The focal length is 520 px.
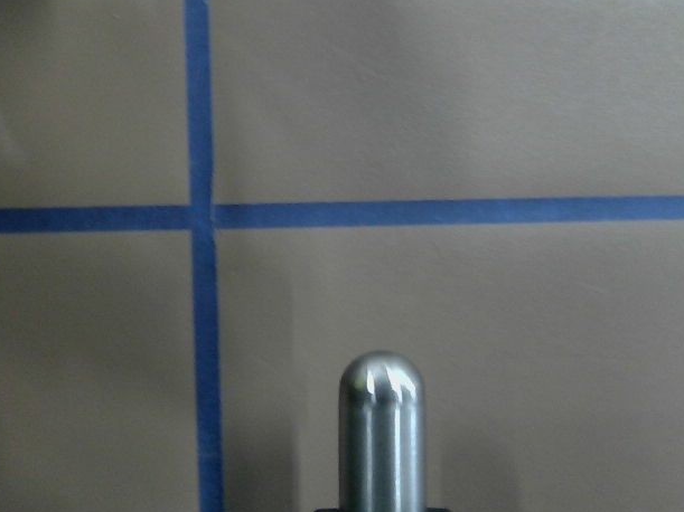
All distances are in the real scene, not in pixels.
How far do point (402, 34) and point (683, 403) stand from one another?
17.6cm

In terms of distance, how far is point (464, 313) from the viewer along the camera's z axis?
0.196 m

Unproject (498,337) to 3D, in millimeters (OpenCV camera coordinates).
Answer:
(59, 31, 196)

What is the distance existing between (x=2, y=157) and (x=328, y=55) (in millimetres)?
129

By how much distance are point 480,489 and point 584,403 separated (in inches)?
2.01

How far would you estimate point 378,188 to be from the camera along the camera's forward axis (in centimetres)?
19.7

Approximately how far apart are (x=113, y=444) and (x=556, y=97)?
0.213 meters

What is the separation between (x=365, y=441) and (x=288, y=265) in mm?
76

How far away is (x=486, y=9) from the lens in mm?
197

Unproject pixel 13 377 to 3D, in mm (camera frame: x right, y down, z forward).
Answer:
(-124, 46, 197)

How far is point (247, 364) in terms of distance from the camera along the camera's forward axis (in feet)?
0.644

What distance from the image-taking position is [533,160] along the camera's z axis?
19.6 cm

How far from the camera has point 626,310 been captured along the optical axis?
0.195m

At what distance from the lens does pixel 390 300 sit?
0.643ft

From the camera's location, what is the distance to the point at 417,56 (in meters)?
0.197

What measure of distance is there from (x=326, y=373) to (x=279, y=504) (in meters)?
0.052

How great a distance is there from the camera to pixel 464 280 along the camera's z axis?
0.196m

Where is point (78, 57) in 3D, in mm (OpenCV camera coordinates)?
(-100, -75, 198)
